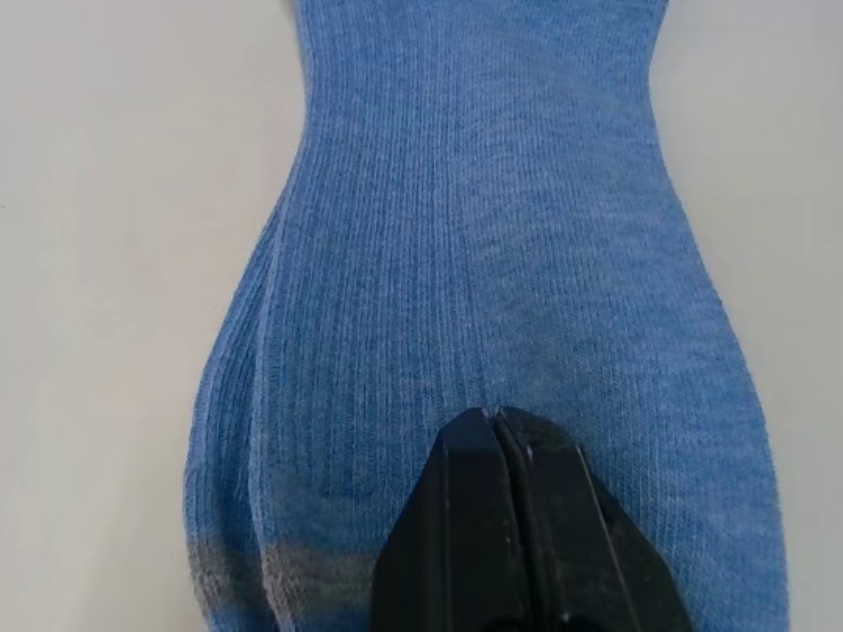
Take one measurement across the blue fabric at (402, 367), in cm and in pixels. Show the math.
True span ≈ 8.6 cm
Edges: (206, 368), (743, 366)
Span in pixels = √((743 - 206)² + (368 - 366)²) = 537 px
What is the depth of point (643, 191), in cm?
11.9
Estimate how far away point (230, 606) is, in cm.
7.6
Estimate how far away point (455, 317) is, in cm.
10.7
